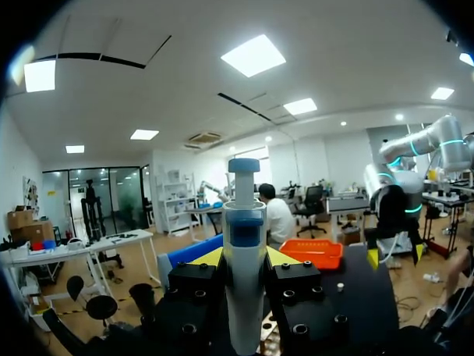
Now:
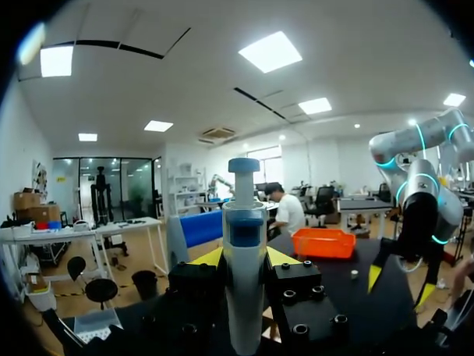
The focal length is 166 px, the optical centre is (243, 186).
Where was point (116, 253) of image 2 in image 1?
[111, 265]
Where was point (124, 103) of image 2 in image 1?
[109, 114]
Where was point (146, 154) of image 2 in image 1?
[134, 163]
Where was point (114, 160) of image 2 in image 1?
[103, 170]
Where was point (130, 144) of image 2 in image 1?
[117, 154]
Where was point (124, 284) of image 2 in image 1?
[122, 298]
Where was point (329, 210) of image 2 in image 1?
[319, 210]
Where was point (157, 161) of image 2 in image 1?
[145, 168]
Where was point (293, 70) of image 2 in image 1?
[277, 73]
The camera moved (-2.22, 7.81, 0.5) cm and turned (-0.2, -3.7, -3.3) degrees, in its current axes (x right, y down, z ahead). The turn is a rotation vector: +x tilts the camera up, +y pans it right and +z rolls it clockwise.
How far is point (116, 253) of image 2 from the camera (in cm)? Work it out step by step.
Same point in image 1: (111, 265)
Lens distortion: too large to triangulate
Estimated depth ~ 218.8 cm
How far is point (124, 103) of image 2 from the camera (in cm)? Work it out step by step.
Same point in image 1: (109, 114)
Lens distortion: too large to triangulate
Estimated depth ~ 211.2 cm
